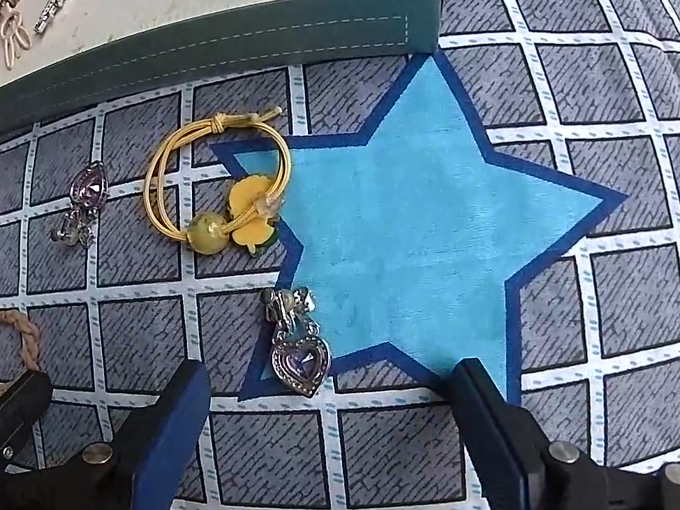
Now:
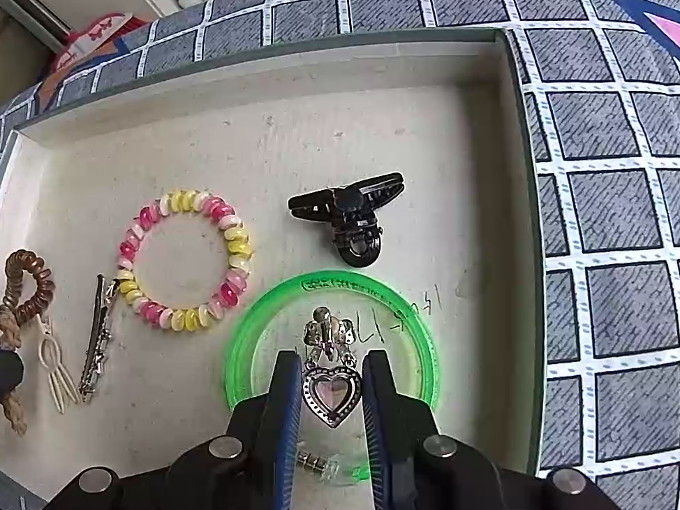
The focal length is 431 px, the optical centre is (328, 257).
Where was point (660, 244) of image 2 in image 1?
out of view
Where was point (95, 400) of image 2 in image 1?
[50, 29]
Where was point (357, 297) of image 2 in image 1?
out of view
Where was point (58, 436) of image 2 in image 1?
hidden
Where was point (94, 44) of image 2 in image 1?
out of view
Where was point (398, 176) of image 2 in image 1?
out of view
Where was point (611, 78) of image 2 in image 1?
out of view
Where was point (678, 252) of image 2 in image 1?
out of view
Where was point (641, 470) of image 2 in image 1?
out of view
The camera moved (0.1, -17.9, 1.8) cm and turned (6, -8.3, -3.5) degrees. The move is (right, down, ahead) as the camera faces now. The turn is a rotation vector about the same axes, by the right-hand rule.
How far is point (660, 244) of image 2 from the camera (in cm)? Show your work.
In image 1: out of view, so can't triangulate
Depth by eye ≈ 13.3 cm
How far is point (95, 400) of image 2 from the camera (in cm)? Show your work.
In image 1: (50, 29)
Lens distortion: too large to triangulate
Depth by eye ≈ 18.3 cm
